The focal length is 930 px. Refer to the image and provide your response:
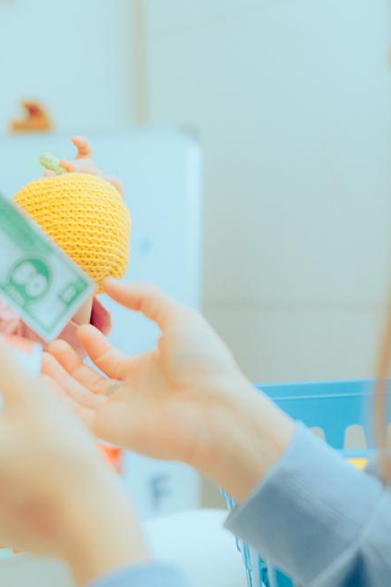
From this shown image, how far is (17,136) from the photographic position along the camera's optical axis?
0.58m

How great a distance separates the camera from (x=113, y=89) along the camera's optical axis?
1491 millimetres

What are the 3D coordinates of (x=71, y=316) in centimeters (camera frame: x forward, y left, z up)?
(43, 6, -1)

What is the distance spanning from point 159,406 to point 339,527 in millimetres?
106

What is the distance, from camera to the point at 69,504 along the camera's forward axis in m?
0.34

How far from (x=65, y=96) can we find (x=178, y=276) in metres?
0.50

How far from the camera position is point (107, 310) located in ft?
1.68

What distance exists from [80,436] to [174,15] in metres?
1.17

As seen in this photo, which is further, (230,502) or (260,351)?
(260,351)

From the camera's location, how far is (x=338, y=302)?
3.87 feet

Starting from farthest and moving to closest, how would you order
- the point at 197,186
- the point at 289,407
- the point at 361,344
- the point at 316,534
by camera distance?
the point at 361,344, the point at 197,186, the point at 289,407, the point at 316,534

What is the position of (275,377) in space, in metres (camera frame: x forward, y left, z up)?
(1.28, -0.11, -0.11)

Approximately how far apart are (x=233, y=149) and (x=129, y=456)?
0.49 m

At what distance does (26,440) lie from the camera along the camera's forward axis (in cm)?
35

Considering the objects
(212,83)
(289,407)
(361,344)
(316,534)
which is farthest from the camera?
(212,83)

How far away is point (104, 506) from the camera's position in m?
0.34

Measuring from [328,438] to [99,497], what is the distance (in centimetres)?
37

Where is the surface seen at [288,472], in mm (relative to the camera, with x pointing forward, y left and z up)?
(449, -45, -86)

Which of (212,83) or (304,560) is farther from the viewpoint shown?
(212,83)

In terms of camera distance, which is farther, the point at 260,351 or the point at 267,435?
the point at 260,351

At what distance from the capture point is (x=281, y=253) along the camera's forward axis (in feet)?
4.14

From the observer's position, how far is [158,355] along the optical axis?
48 cm

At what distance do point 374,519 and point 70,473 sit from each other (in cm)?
18
